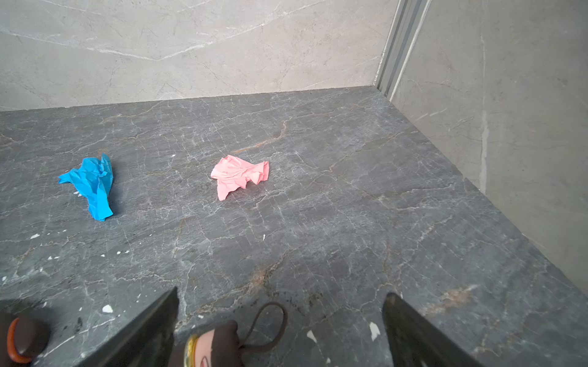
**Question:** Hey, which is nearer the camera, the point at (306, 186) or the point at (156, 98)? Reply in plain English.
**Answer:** Comparing how far the point at (306, 186) and the point at (156, 98) are from the camera, the nearer is the point at (306, 186).

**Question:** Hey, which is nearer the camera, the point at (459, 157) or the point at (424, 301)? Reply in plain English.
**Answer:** Comparing how far the point at (459, 157) and the point at (424, 301) are from the camera, the nearer is the point at (424, 301).

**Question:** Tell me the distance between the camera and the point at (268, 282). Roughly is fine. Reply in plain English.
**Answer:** The distance from the camera to the point at (268, 282) is 175 mm.

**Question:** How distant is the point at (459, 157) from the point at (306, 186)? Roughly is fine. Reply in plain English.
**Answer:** Measured point to point, the point at (306, 186) and the point at (459, 157) are 263 mm apart.

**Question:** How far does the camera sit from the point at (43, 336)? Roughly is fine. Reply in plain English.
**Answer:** The distance from the camera to the point at (43, 336) is 148 mm.

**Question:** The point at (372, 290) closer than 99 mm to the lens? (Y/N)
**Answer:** N

